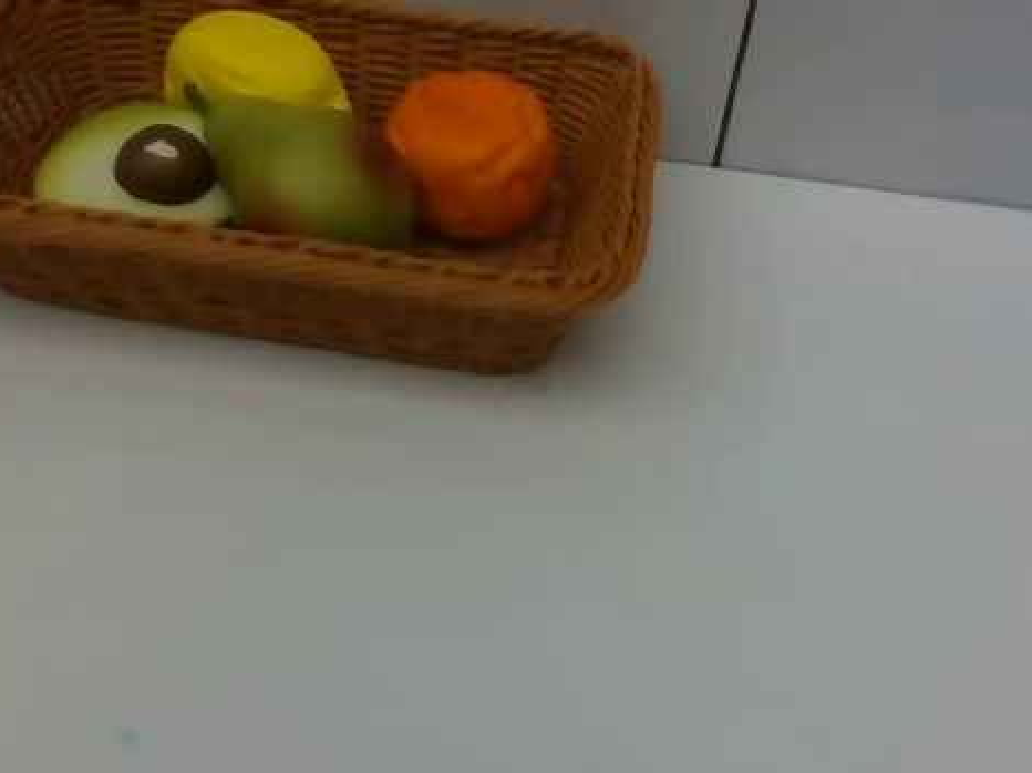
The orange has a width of sixty-two millimetres.
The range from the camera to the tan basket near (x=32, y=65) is five hundred ninety-eight millimetres.
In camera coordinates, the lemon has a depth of five hundred fifty-nine millimetres.
